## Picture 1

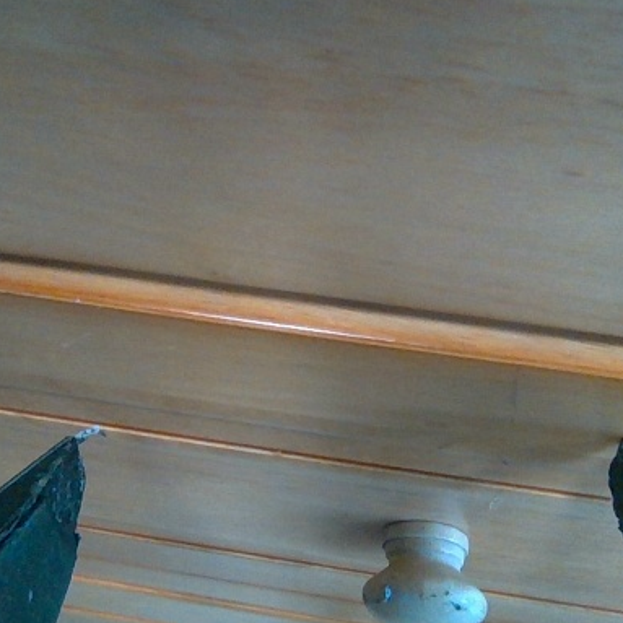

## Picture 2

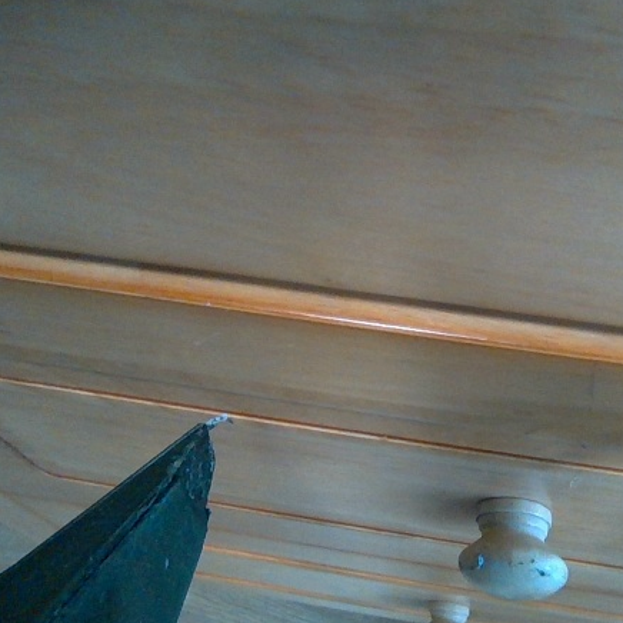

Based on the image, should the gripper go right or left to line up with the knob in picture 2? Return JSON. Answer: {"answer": "right"}
